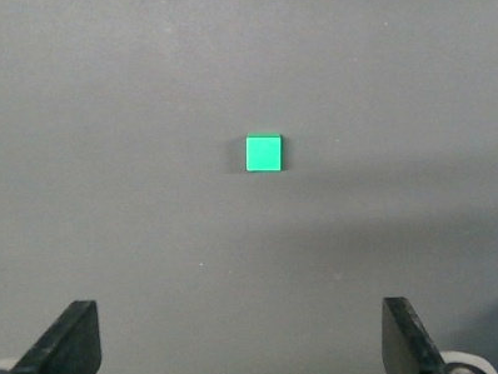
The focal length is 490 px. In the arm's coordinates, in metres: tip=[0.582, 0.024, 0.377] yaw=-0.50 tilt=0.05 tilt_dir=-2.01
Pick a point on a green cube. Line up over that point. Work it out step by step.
Green cube: at (264, 145)
Going straight down, the gripper lands at: (262, 161)
Offset right in the image ≈ 0.002 m
Offset up in the image ≈ 0.017 m
Image right, in the arm's axes = (cos(yaw), sin(yaw)) = (cos(-0.50), sin(-0.50)) = (0.878, -0.479)
Image up, in the arm's axes = (-sin(yaw), cos(yaw)) = (0.479, 0.878)
Move = offset right × image right + offset up × image up = 0.002 × (0.878, -0.479) + 0.017 × (0.479, 0.878) = (0.010, 0.014) m
Goal = tip + move = (0.582, 0.024) + (0.010, 0.014) = (0.592, 0.038) m
Length of the move = √(0.010² + 0.014²) = 0.017 m
Lined up to begin with (within 0.02 m)? 0.017 < 0.02, so yes
